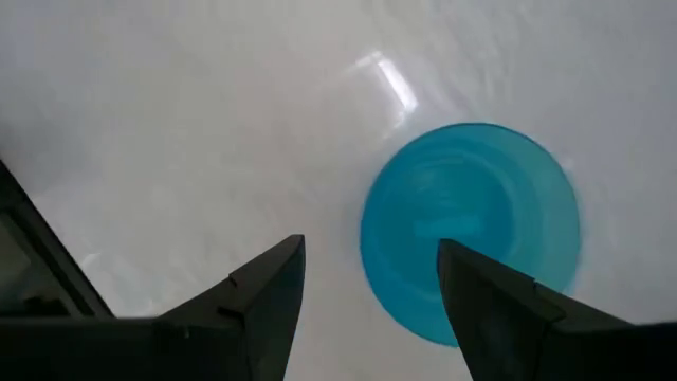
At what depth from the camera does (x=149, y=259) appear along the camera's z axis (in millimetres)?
202

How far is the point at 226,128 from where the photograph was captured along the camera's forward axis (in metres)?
0.205

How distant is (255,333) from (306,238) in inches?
5.43

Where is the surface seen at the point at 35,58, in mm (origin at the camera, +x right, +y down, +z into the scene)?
(-188, -83, 211)

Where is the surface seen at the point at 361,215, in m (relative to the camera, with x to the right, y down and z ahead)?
(0.013, 0.014, 0.199)

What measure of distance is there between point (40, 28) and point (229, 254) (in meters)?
0.184

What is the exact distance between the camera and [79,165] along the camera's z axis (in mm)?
207

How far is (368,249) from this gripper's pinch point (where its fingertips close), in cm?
9.0

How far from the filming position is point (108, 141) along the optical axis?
20.7cm

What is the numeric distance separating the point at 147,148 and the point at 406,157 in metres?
0.155

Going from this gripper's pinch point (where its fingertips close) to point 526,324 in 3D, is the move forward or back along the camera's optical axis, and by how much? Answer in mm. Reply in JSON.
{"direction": "back", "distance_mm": 45}

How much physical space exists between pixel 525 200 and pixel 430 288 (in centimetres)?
7.4

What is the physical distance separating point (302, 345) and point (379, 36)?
0.187 metres

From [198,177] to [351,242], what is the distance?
0.324ft

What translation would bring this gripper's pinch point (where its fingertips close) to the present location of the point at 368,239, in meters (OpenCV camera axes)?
(0.006, 0.009, 0.089)

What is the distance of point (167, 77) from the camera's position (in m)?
0.208

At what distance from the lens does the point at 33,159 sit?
0.208 metres

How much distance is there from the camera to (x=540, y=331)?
60mm

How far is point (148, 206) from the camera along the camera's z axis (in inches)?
8.02

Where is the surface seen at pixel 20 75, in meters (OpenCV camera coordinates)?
(-0.197, -0.072, 0.210)

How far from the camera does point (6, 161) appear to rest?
208 mm

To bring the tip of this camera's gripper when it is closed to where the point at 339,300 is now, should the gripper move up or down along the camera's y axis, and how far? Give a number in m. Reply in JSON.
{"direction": "down", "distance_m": 0.043}
